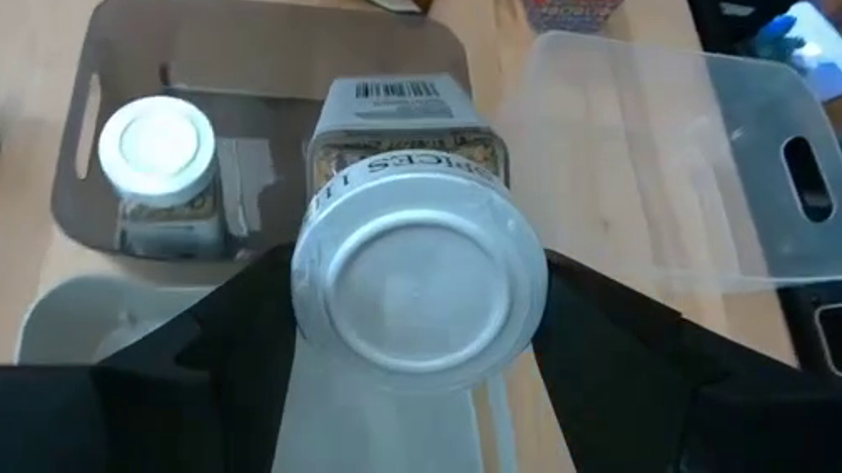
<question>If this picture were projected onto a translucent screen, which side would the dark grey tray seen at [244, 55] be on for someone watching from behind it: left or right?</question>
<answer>right</answer>
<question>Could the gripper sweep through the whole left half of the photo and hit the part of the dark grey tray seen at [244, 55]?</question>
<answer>yes</answer>
